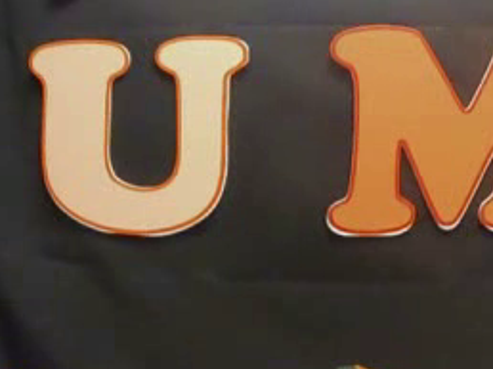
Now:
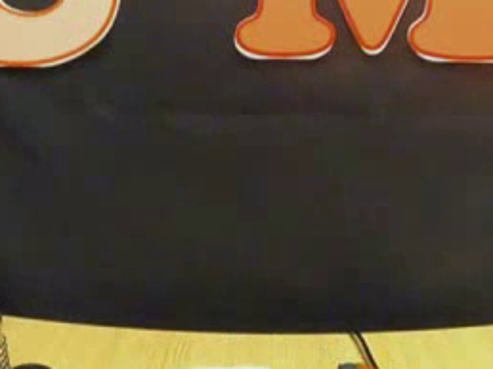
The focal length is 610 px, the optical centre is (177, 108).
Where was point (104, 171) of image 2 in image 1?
[203, 327]
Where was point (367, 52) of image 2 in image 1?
[443, 228]
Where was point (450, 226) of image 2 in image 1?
out of view
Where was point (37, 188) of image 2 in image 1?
[139, 339]
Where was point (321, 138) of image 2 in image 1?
[401, 300]
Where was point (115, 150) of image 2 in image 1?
[215, 309]
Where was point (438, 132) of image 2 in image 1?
out of view
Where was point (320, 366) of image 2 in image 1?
out of view
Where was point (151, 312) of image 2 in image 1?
out of view
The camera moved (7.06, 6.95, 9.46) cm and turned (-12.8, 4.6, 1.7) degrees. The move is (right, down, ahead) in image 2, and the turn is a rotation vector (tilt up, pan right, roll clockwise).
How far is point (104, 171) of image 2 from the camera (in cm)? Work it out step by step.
In image 1: (203, 327)
Lens distortion: too large to triangulate
Estimated depth ≈ 77.0 cm
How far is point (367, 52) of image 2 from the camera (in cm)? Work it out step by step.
In image 1: (443, 228)
Lens distortion: too large to triangulate
Estimated depth ≈ 70.4 cm
